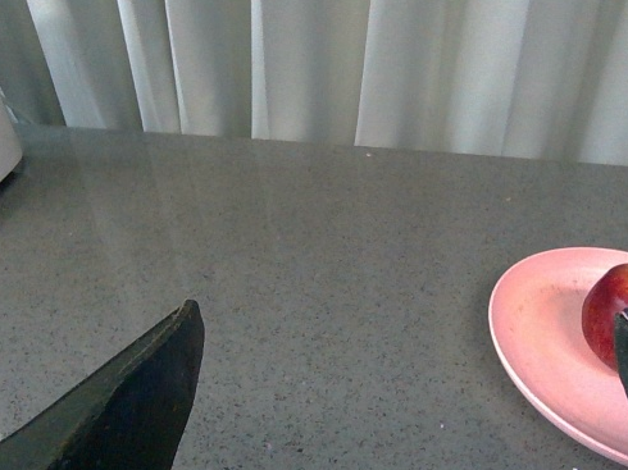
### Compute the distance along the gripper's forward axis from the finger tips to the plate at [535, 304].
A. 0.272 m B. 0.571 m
A.

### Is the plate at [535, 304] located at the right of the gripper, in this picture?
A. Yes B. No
A.

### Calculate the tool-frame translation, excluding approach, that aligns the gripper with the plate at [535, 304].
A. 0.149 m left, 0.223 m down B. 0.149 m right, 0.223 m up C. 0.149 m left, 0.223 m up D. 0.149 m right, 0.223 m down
D.

